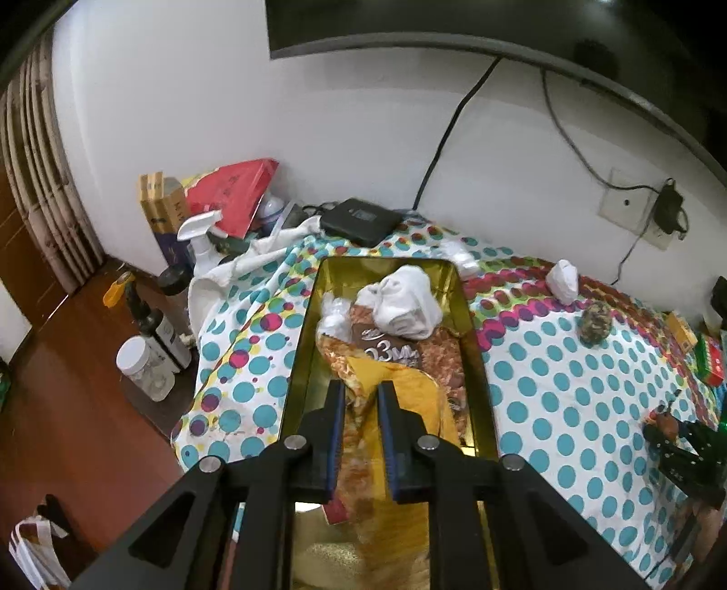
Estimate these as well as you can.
The camera is separated from the spot at pixel column 475, row 388 by 22 cm.
From the lens, the spot at pixel column 420, row 132 is about 36 cm away.
Of the spot at pixel column 271, row 92 and the spot at pixel column 565, row 360, the camera is closer to the spot at pixel column 565, row 360.
The actual distance between the spot at pixel column 271, row 92 and the spot at pixel column 316, row 80 is close to 10 cm.
Relative to the camera, the spot at pixel column 316, row 80 sits at a depth of 34 cm.
Comparing the spot at pixel column 435, row 360 and the spot at pixel column 444, row 187, the smaller distance from the camera belongs to the spot at pixel column 435, row 360.
In the real scene, the spot at pixel column 420, row 132 and the spot at pixel column 565, row 360 are separated by 38 cm, point to point.
